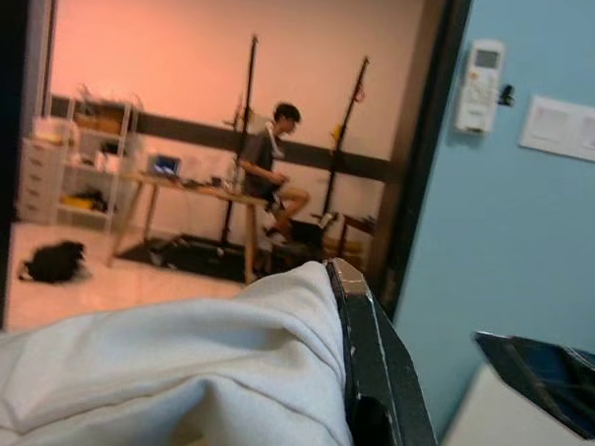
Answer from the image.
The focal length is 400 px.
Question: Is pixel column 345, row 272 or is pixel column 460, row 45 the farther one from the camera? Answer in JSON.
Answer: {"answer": "pixel column 460, row 45"}

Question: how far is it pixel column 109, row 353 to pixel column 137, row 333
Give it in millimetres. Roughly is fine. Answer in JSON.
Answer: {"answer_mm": 6}

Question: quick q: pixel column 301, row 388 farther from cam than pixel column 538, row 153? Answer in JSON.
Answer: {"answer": false}

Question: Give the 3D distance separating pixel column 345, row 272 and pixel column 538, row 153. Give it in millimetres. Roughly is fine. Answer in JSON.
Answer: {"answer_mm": 886}

